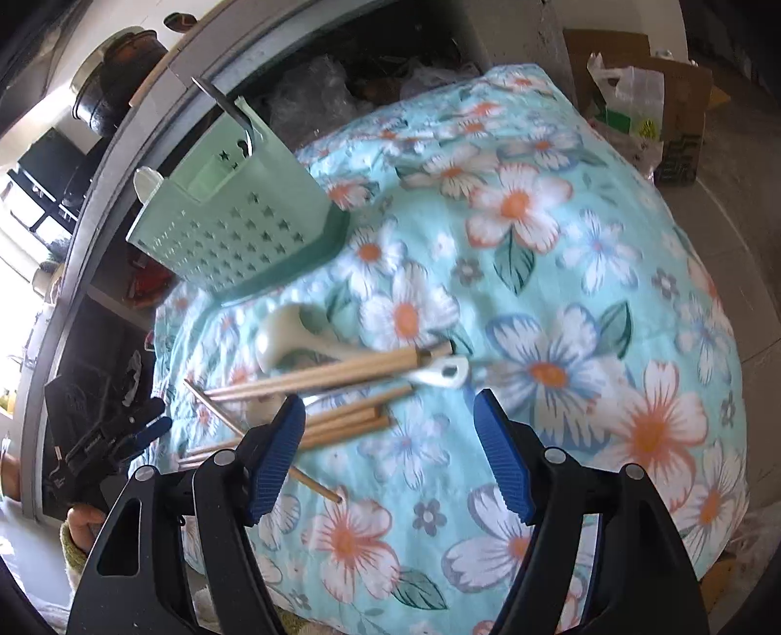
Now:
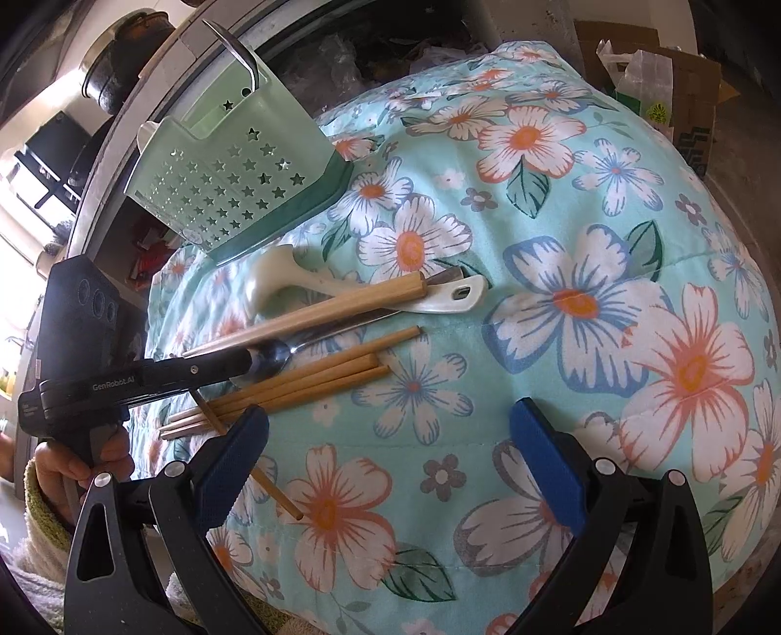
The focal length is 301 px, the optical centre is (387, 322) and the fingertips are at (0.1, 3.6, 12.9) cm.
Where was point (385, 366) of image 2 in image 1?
[384, 418]
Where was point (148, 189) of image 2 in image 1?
[150, 240]
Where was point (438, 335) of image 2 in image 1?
[428, 397]
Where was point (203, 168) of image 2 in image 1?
[206, 226]
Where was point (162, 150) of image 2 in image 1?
[165, 209]
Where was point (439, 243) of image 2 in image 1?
[431, 314]
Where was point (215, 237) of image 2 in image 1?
[219, 283]
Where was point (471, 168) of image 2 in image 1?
[461, 231]
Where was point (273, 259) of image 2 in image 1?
[282, 321]
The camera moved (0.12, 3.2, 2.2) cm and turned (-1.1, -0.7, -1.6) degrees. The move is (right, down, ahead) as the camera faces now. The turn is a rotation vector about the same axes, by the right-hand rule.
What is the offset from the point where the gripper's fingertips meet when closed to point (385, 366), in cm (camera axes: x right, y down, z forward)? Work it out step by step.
Same point in image 1: (384, 418)
Lens distortion: too large to triangulate
Depth ≈ 13.3 cm
Right of the camera = (x − centre x) × depth / focal length = (385 − 387) × 13.3 / 301 = -0.1 cm
Down from the camera = (y − centre y) × depth / focal length = (366 − 322) × 13.3 / 301 = 1.9 cm
Offset = (right, down, depth) − fingertips = (-0.1, 1.9, 13.3) − (0.1, 3.6, 12.9) = (-0.2, -1.7, 0.4) cm
Between the fingers? maybe
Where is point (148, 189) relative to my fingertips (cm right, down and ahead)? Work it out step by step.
Same point in image 1: (150, 240)
Lens distortion: too large to triangulate
Depth ≈ 18.0 cm
Right of the camera ≈ -20.8 cm
Down from the camera ≈ -11.6 cm
Offset = (right, down, depth) − fingertips = (-20.8, -11.6, 18.0) − (0.1, 3.6, 12.9) = (-20.9, -15.2, 5.1) cm
Between the fingers? no
